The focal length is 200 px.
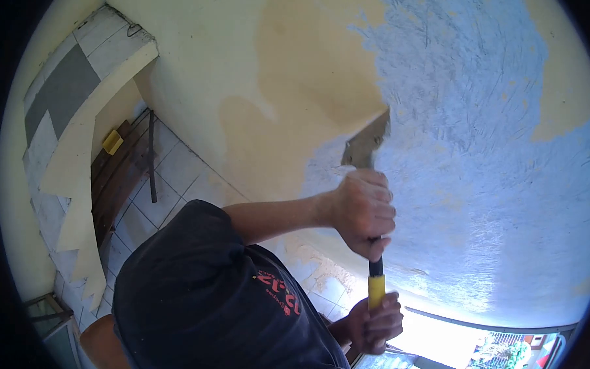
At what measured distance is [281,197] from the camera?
78.5cm

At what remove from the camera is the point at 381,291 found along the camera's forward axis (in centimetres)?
21.8

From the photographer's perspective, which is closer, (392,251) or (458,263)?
(458,263)

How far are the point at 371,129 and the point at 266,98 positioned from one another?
196 mm

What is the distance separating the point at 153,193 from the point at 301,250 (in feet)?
3.86

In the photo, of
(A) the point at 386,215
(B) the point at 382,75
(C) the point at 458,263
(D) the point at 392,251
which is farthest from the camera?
(D) the point at 392,251

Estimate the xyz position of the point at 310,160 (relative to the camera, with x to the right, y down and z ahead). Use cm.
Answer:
(3.4, -5.1, 42.7)

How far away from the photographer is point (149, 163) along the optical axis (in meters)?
1.16

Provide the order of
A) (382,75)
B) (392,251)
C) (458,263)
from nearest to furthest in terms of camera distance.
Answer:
(382,75)
(458,263)
(392,251)

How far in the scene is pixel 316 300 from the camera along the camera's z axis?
1.54m

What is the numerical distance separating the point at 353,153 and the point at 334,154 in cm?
9.0

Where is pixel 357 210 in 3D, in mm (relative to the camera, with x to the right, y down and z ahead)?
(69, 29, 214)

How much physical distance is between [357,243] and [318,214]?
0.07 m

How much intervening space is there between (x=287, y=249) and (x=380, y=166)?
131.3 cm

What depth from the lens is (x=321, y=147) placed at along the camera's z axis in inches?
14.17

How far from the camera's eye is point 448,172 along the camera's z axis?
0.704 feet

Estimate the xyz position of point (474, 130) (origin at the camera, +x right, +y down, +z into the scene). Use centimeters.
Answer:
(19.3, -5.8, 14.5)

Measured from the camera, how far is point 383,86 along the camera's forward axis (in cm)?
18.8

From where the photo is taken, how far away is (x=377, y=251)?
21.0cm

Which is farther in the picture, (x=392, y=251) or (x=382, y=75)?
(x=392, y=251)

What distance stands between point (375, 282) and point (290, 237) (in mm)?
1293

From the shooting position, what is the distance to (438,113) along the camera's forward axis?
0.17 meters
